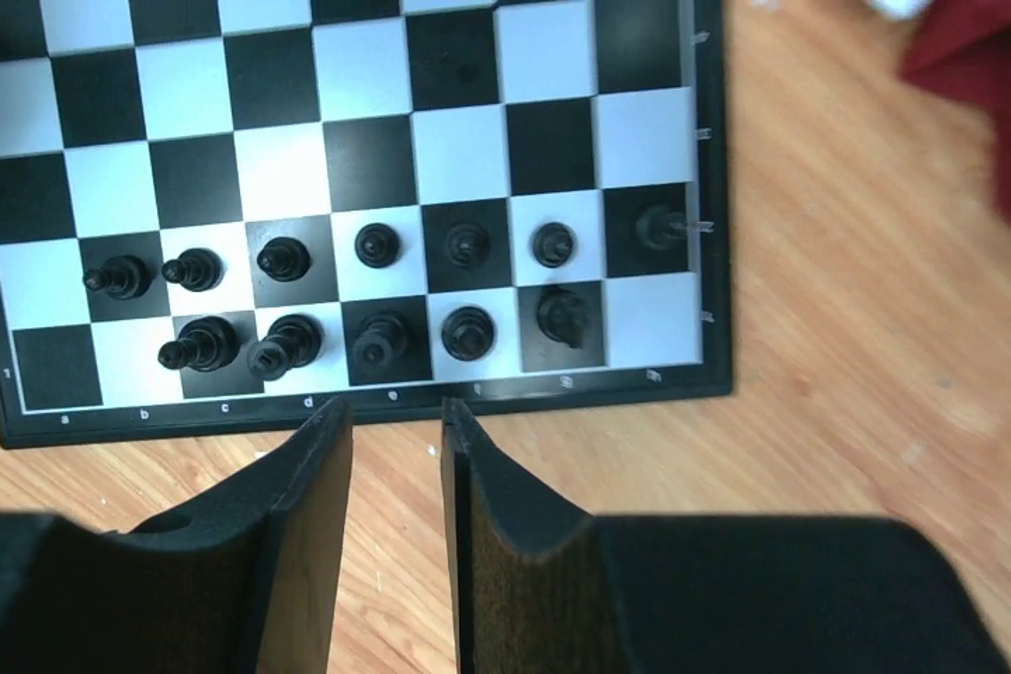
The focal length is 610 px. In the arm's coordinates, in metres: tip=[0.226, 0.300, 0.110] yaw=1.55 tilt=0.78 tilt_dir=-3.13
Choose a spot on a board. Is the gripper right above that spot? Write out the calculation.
Board: at (170, 127)
Spot straight below the gripper: (410, 371)
Offset right in the picture ≈ -0.085 m
Offset up in the picture ≈ 0.086 m
Picture right, in the arm's axes = (cos(yaw), sin(yaw)) = (cos(1.55), sin(1.55)) = (0.021, 1.000)
Picture up, in the arm's axes = (-sin(yaw), cos(yaw)) = (-1.000, 0.021)
Move = offset right × picture right + offset up × picture up = -0.085 × (0.021, 1.000) + 0.086 × (-1.000, 0.021) = (-0.088, -0.083) m
Goal = tip + move = (0.226, 0.300) + (-0.088, -0.083) = (0.138, 0.217) m
Length of the move = √((-0.088)² + (-0.083)²) = 0.121 m
Lined up (within 0.02 m)? 0.121 ≥ 0.02, so no
